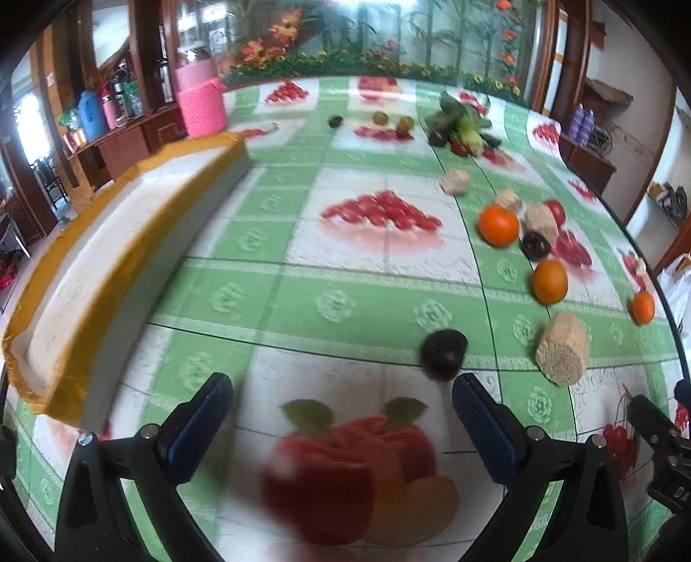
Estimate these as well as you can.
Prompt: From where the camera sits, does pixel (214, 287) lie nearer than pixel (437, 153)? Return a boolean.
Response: True

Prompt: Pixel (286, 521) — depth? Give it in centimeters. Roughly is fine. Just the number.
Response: 8

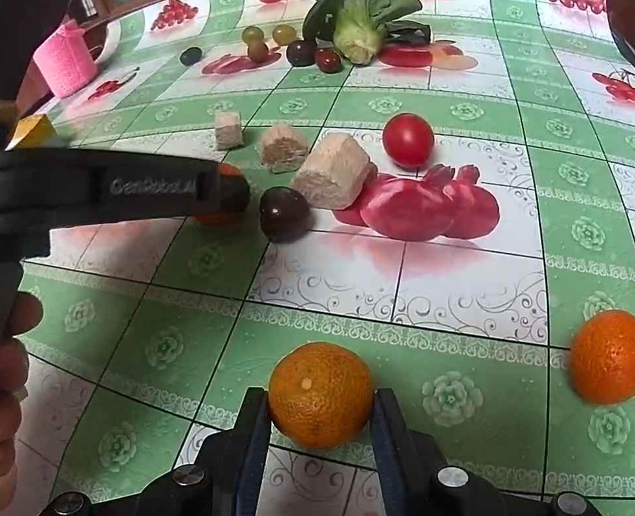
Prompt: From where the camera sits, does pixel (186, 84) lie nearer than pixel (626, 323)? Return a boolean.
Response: False

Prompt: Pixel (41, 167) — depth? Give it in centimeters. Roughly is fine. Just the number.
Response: 7

